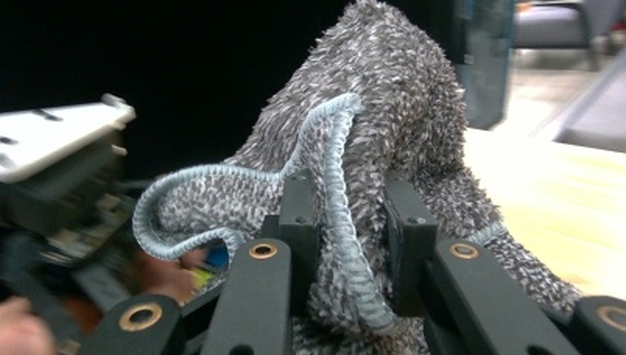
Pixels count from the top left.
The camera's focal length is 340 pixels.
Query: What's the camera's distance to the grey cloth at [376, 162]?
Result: 9.0 cm.
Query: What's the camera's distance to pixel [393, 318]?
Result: 7.8 cm.
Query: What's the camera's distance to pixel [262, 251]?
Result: 7.2 cm.
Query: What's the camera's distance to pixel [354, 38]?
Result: 12.9 cm.
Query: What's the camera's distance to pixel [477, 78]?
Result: 169.5 cm.
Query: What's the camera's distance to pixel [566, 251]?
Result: 29.3 cm.
